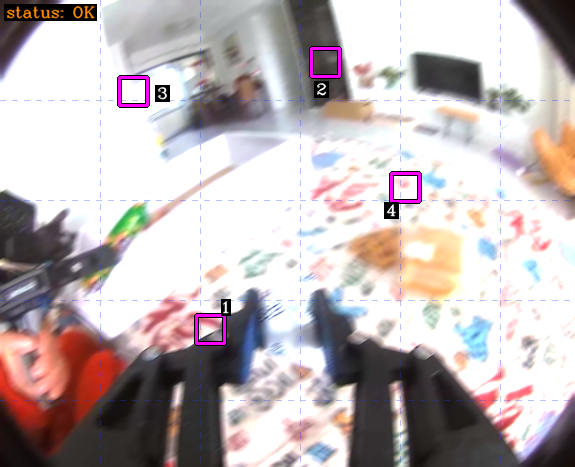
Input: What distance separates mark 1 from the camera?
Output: 0.8 ft
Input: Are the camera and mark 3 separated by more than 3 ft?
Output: yes
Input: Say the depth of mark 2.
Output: 8.0 ft
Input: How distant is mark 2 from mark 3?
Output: 9.7 ft
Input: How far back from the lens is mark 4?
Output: 1.2 ft
